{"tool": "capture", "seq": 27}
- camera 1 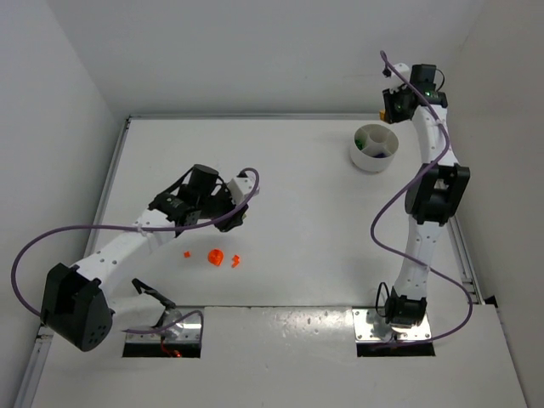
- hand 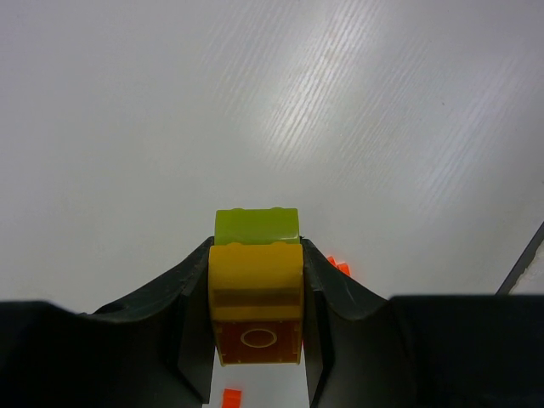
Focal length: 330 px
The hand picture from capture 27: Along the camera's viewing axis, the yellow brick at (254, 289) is 10.8cm out.
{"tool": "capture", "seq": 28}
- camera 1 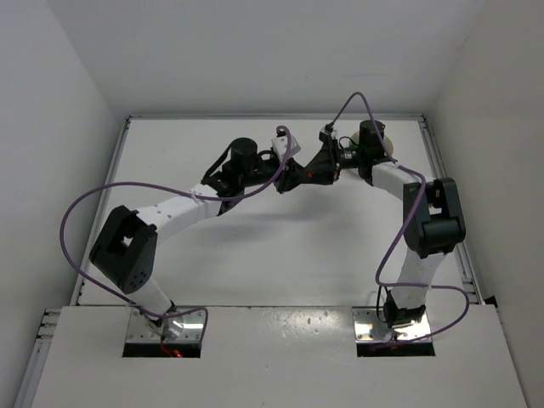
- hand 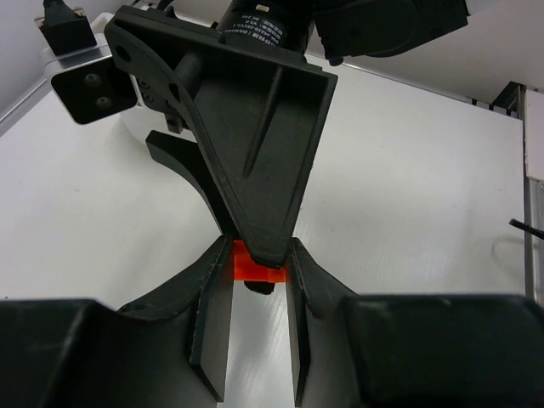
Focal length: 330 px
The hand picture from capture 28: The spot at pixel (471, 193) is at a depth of 45.6cm.
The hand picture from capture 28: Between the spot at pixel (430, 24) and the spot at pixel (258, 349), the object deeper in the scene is the spot at pixel (258, 349).
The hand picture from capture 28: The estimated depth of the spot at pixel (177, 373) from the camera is 6.4cm.
